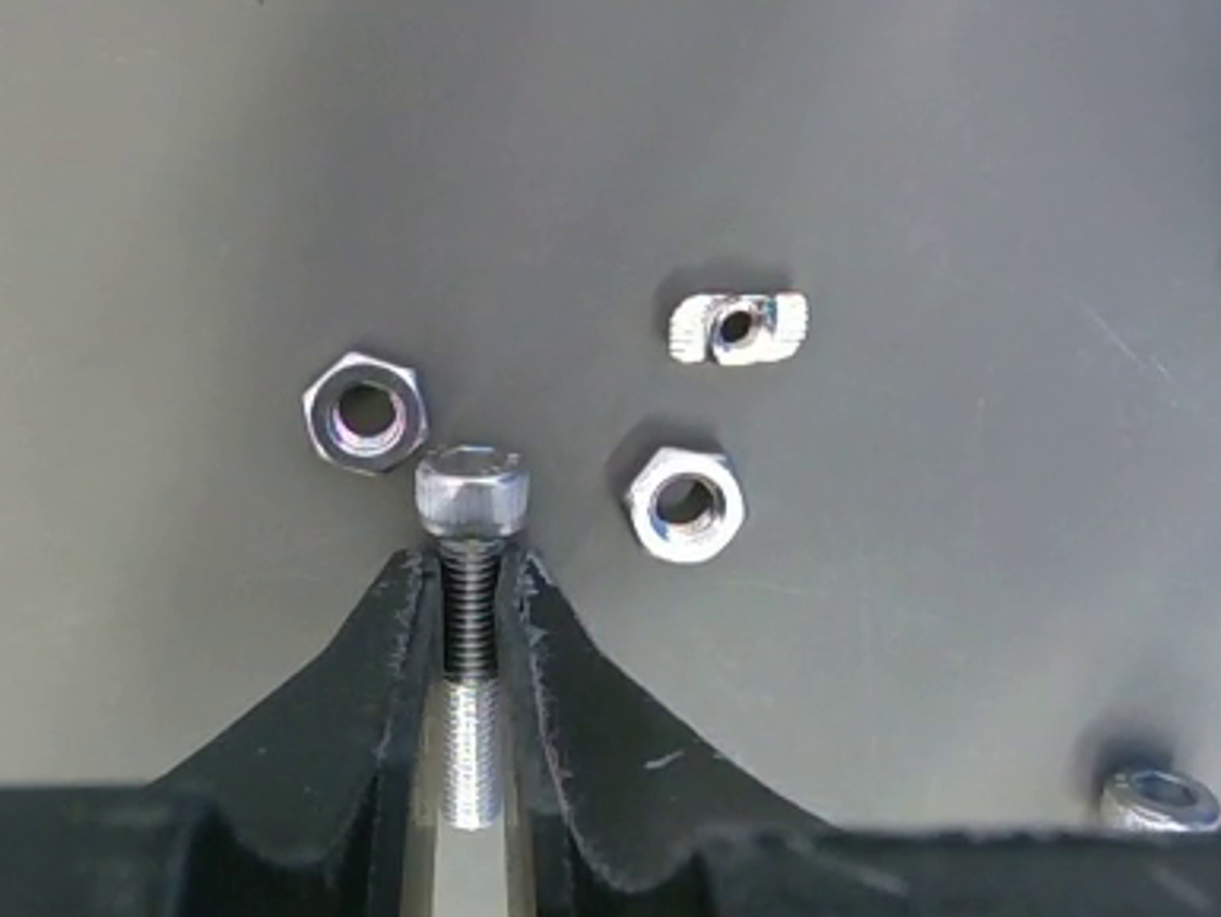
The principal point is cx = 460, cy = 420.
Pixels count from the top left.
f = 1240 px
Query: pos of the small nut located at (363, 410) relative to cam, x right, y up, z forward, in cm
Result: (-1.1, 0.1, 14.6)
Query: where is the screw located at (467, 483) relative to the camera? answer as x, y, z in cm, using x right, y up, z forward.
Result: (0.1, -0.7, 13.9)
